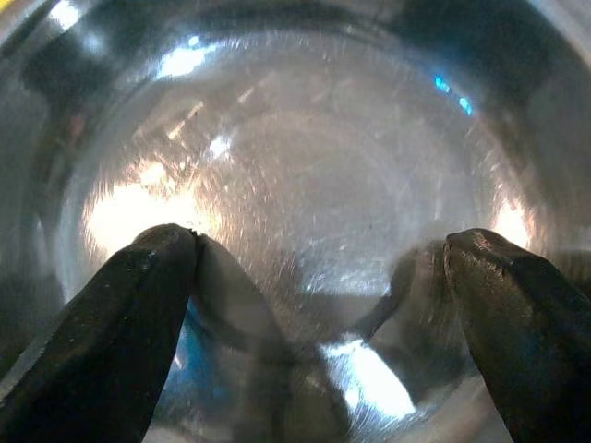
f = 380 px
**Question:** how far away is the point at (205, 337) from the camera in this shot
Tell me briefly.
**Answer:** Roughly 10.3 cm from the viewpoint.

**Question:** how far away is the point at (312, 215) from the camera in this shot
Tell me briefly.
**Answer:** Roughly 10.7 cm from the viewpoint.

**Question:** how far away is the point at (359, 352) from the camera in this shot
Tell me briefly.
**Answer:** Roughly 10.1 cm from the viewpoint.

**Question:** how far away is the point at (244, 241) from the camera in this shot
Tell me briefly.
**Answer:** Roughly 10.6 cm from the viewpoint.

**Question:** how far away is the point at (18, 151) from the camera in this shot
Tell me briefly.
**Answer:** Roughly 10.6 cm from the viewpoint.

